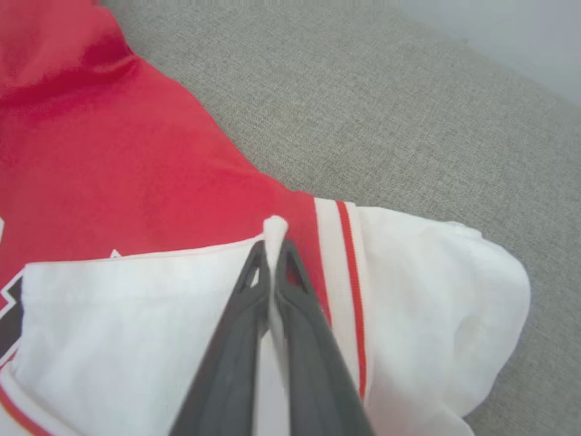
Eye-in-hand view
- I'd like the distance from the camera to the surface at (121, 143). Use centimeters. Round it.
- ~15 centimeters
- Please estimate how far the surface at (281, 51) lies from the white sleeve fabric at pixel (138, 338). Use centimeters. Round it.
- ~17 centimeters
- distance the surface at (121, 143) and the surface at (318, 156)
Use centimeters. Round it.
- ~10 centimeters
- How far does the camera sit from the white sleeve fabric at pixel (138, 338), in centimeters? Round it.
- ~12 centimeters
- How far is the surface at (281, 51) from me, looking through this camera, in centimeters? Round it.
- ~18 centimeters
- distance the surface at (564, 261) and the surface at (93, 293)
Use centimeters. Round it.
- ~21 centimeters
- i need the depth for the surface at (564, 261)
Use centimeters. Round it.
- ~14 centimeters
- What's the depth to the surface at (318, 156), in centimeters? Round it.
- ~15 centimeters
